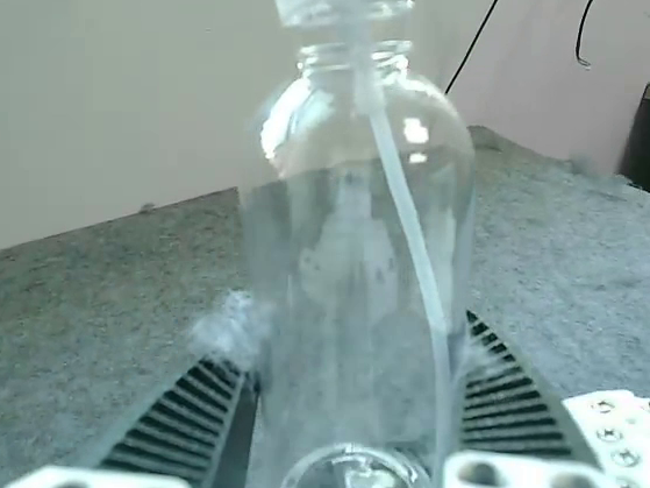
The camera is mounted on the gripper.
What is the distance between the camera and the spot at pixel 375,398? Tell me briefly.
11.6cm or so.
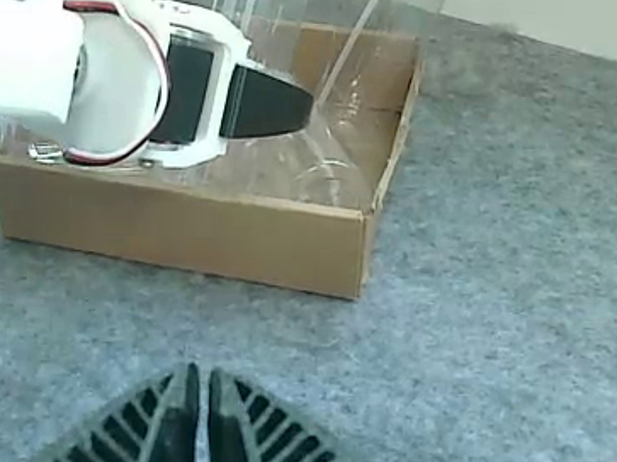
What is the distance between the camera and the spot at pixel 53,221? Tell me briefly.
29.2cm or so.
